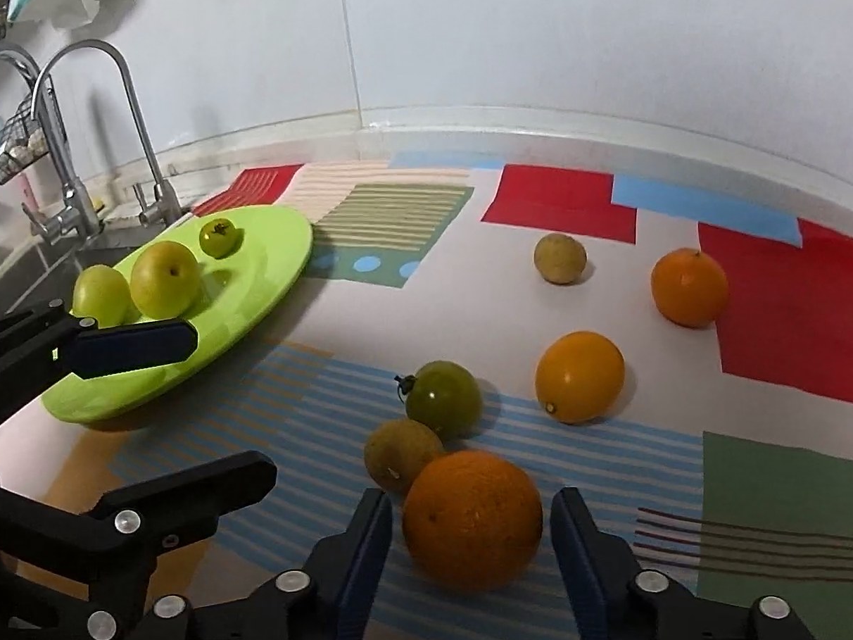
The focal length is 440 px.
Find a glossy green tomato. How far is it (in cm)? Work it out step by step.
Pixel: (445, 395)
Edges: (410, 376), (479, 421)
Size in the image = √((479 - 410)² + (421 - 376)²) = 82 px
Actual size ≈ 3.0 cm
Distance = focal length · actual size / size in the image = 440 · 3.0 / 82 = 16.1 cm
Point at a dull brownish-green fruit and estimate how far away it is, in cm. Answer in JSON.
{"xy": [400, 454], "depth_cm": 13.6}
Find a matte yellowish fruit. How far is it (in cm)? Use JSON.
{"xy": [559, 258], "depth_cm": 21.8}
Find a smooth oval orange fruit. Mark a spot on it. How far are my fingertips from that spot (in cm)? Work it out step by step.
Where the fingertips would meet: at (474, 501), depth ≈ 12.9 cm
Smooth oval orange fruit: at (579, 377), depth ≈ 15.2 cm
Forward = object depth - fingertip depth = 15.2 - 12.9 = 2.3 cm
Right of the fingertips ≈ 3.8 cm
Down from the fingertips ≈ -3.8 cm
Straight-line distance = √(forward² + right² + down²) = √(2.3² + 3.8² + (-3.8)²) = 5.8 cm
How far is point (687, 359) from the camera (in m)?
0.189
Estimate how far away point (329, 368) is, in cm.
19.5
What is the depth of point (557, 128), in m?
0.306
